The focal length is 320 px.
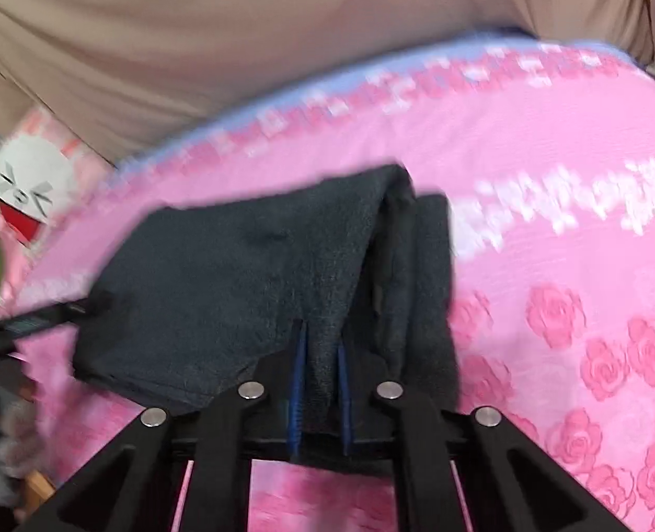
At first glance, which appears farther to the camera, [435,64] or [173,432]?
[435,64]

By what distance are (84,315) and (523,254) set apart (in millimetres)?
305

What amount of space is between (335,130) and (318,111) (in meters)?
0.083

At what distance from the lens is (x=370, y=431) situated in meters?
0.068

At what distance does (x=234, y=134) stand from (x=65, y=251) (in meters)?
0.440

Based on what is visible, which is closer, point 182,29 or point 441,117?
point 441,117

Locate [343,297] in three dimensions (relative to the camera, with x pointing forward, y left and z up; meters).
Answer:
(0.129, -0.006, -0.013)

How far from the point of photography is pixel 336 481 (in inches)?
5.10

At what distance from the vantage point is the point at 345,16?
365 millimetres

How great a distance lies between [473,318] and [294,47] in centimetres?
46.9

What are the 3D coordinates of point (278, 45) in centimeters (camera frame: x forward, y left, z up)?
(41.1, 7.5, 34.1)

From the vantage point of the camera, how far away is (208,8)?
0.337 metres

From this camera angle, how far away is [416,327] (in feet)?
0.481

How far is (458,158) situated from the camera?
0.803 ft

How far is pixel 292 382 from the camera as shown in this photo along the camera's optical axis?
0.084 metres

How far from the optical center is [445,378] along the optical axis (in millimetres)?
130

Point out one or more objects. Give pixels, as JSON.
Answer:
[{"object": "pants", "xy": [271, 291]}, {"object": "cartoon pillow", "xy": [27, 189]}]

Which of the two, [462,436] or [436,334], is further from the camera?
[436,334]
